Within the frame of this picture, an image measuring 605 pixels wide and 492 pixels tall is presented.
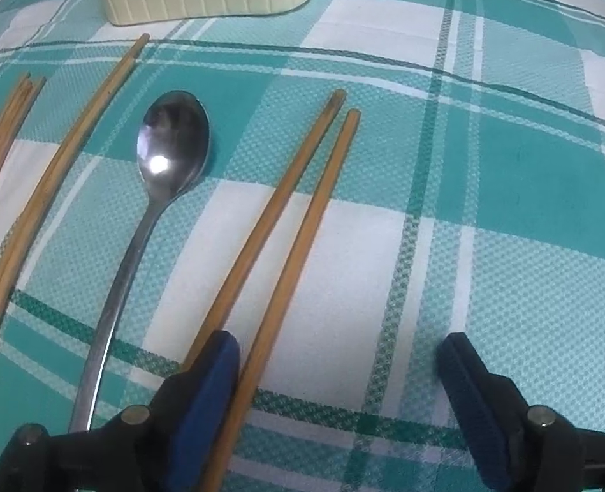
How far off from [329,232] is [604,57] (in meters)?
0.249

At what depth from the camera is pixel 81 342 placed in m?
0.124

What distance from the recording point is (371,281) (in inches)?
5.13

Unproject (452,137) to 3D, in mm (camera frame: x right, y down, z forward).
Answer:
(66, -48, 160)

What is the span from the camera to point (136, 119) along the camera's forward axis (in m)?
0.178

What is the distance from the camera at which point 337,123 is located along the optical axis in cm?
16.6

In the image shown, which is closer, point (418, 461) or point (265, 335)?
point (418, 461)

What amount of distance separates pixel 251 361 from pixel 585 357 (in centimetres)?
11.6

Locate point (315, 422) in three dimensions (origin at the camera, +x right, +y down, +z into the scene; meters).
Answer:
(0.003, 0.053, 0.110)

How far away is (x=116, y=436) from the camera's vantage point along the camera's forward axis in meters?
0.068

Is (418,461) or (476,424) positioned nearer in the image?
(476,424)

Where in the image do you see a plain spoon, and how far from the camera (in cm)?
(153, 207), 15.0 cm

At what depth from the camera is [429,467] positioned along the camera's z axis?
0.100 metres

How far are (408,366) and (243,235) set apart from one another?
0.240 feet

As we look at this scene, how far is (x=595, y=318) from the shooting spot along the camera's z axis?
0.115 metres

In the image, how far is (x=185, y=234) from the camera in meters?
0.144

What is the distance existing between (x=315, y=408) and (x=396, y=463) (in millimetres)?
30
